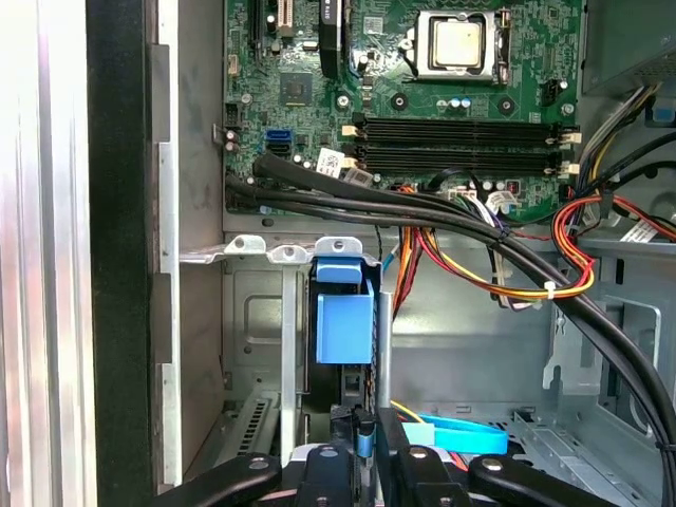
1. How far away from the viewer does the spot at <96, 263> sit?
About 13.5 centimetres
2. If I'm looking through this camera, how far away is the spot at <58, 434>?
About 32.0 centimetres
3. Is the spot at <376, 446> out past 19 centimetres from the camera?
No
